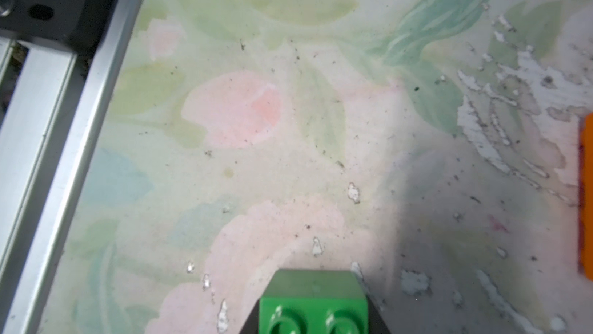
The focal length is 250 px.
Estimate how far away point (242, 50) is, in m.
0.114
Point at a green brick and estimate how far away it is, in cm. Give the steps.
Location: (314, 310)
Edge pixels: (258, 322), (368, 325)
Apparent span = sqrt((368 - 258)^2 + (325 - 322)^2) = 110 px
Real span: about 3.1 cm
Depth = focal length * real span / apparent span = 250 * 3.1 / 110 = 7.0 cm
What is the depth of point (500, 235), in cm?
10.4
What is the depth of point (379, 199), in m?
0.105
